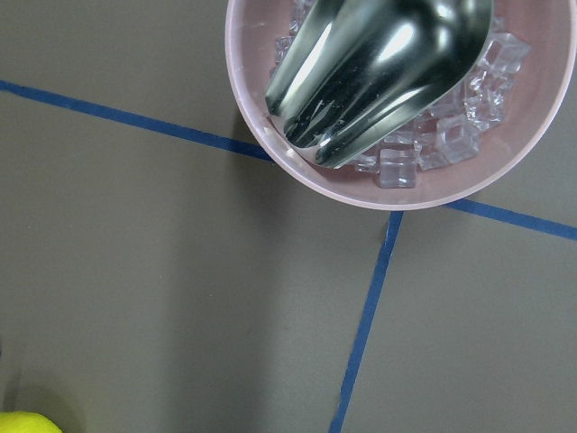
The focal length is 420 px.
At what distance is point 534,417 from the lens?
34.8 cm

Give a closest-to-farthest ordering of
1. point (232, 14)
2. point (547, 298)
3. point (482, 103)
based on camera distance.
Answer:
point (232, 14) → point (482, 103) → point (547, 298)

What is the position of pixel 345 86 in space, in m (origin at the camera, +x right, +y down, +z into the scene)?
(0.036, -0.083, 0.269)

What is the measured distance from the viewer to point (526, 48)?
0.895ft

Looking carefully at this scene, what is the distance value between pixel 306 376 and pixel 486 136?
0.783 feet

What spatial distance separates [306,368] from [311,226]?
123 mm

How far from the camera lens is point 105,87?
1.157 ft

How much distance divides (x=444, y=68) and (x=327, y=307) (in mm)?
205

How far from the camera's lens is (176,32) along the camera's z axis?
345 mm

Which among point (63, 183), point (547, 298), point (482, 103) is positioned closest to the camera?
point (482, 103)

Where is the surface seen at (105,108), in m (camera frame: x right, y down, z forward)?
(-0.157, -0.090, 0.354)

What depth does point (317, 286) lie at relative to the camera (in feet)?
1.156

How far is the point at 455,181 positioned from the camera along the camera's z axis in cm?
26.6

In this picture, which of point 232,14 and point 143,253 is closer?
point 232,14

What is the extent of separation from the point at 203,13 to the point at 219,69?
0.152 feet

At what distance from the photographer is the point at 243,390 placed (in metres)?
0.365

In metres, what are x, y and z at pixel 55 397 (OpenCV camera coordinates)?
(-0.213, 0.166, 0.379)

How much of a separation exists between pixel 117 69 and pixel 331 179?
0.210 meters

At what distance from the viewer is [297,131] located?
0.282 m

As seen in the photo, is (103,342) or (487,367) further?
(103,342)

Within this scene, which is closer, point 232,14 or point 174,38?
point 232,14

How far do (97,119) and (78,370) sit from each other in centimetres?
22.4

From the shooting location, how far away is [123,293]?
0.366 m
